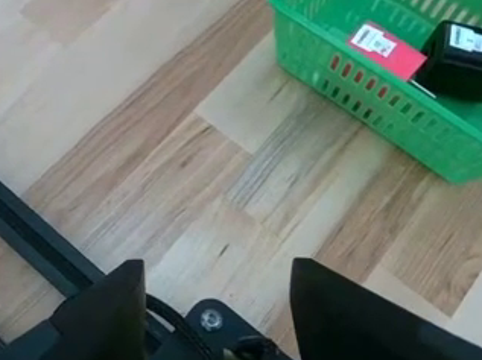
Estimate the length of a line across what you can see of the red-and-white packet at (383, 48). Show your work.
True size: about 3.8 cm
Opposite edges: (356, 31), (416, 69)
Apparent size = sqrt((416 - 356)^2 + (69 - 31)^2) = 71 px
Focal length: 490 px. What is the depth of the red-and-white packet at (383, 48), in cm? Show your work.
Depth = focal length * true size / apparent size = 490 * 3.8 / 71 = 26.2 cm
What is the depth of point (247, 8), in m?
0.314
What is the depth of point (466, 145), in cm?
23.1
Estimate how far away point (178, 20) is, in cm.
31.0
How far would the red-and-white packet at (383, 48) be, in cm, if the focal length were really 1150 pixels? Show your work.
Depth = focal length * true size / apparent size = 1150 * 3.8 / 71 = 61.5 cm
